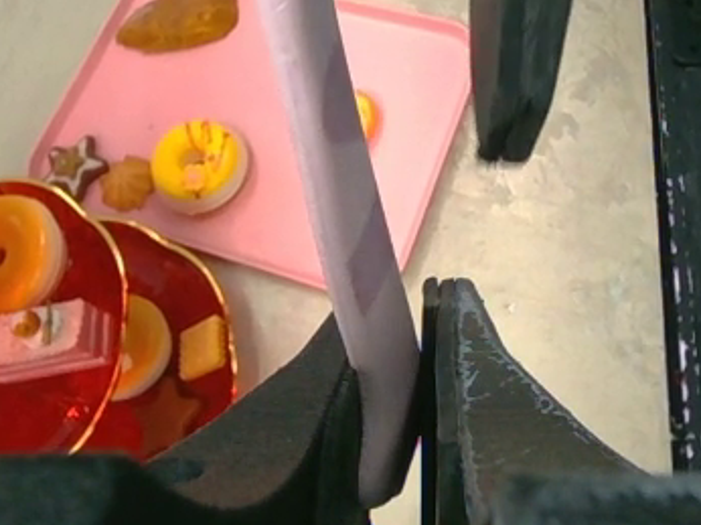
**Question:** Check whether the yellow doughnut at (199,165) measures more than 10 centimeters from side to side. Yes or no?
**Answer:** No

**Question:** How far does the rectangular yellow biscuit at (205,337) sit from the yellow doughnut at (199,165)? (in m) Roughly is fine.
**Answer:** Looks like 0.12 meters.

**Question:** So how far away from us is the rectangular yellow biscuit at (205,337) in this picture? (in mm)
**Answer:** That's 555 millimeters.

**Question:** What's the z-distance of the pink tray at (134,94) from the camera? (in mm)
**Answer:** It's about 675 millimeters away.

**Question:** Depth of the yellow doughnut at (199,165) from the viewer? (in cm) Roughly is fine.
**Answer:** Roughly 61 centimeters from the viewpoint.

